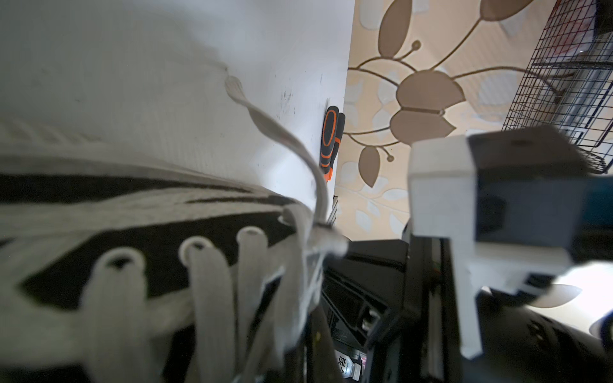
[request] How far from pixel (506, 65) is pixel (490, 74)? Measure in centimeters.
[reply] Roughly 2.4 cm.
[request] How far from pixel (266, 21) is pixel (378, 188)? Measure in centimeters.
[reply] Roughly 50.8 cm.
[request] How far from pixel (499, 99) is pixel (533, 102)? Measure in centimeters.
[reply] Roughly 5.1 cm.
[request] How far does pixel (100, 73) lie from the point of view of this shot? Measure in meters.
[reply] 0.073 m.
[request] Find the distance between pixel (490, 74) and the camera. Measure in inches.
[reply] 16.2 in, roughly.
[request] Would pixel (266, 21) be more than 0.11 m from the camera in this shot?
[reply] yes
